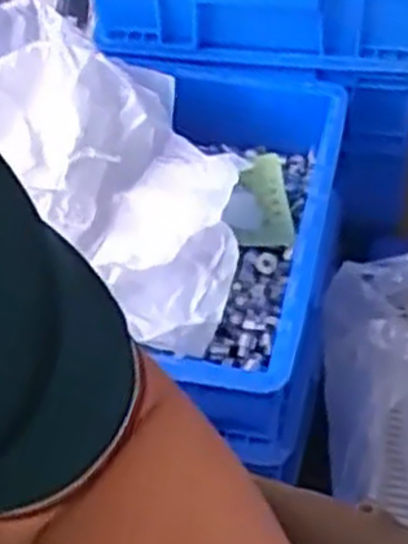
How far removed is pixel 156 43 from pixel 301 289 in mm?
270

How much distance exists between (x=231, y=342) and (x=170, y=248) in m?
0.10

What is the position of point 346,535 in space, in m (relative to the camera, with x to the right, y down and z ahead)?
(0.062, 0.113, 0.404)

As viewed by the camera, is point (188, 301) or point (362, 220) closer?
point (188, 301)

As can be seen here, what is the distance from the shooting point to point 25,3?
700 mm

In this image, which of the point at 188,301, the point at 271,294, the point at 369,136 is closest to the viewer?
the point at 188,301

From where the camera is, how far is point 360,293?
2.298 feet

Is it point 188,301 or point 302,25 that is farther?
point 302,25

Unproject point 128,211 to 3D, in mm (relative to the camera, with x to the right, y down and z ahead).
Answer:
(-56, -45, 694)

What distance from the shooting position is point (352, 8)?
0.73 meters

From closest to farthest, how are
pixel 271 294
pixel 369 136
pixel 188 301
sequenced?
pixel 188 301
pixel 271 294
pixel 369 136

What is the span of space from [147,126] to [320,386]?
0.25 metres

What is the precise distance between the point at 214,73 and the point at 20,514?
0.51 m

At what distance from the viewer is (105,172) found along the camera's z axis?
0.69m

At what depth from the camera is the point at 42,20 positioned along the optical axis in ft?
2.29

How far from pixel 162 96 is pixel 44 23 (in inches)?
4.09

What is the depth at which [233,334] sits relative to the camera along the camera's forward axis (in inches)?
27.71

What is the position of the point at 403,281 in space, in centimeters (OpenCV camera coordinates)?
(15.1, 0.8, 69.1)

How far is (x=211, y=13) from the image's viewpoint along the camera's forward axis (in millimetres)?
757

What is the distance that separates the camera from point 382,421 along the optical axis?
706 millimetres

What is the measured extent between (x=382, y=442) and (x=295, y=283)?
0.497 ft

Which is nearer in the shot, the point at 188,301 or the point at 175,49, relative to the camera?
the point at 188,301

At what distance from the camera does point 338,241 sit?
933 millimetres
